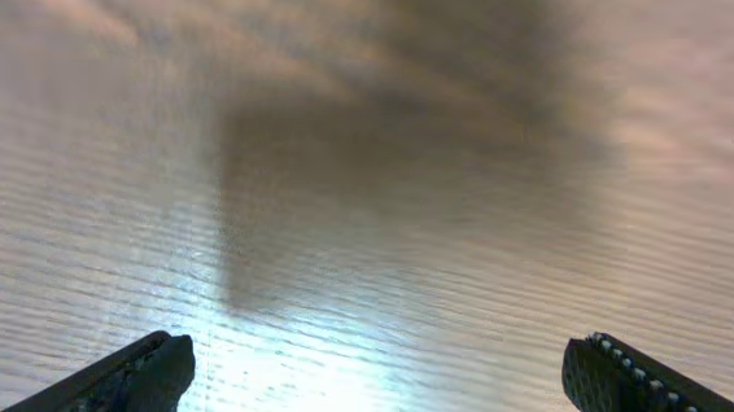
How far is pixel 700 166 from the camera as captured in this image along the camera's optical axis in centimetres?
16.0

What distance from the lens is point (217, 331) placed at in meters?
0.149

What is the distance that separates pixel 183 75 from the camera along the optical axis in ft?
0.468

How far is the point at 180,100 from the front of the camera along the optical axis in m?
0.143

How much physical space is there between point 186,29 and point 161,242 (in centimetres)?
7.2

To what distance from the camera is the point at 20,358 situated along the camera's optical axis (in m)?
0.145

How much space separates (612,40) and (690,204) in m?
0.071

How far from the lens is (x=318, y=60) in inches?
5.74

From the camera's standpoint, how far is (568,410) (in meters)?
0.163

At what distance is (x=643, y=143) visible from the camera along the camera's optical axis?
0.515 ft

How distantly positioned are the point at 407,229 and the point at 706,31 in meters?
0.138

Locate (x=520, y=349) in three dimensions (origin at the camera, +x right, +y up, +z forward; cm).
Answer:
(5.9, -5.5, 15.9)

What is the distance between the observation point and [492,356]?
0.158 metres

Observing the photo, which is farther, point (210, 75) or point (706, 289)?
point (706, 289)

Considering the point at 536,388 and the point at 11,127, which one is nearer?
the point at 11,127

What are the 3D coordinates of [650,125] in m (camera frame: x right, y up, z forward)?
(0.109, 0.031, 0.157)

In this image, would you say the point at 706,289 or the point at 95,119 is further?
the point at 706,289

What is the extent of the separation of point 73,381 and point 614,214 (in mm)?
171

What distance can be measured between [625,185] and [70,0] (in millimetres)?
204

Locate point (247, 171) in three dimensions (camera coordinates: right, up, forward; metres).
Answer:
(-0.041, 0.012, 0.147)

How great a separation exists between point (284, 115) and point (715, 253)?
0.579ft
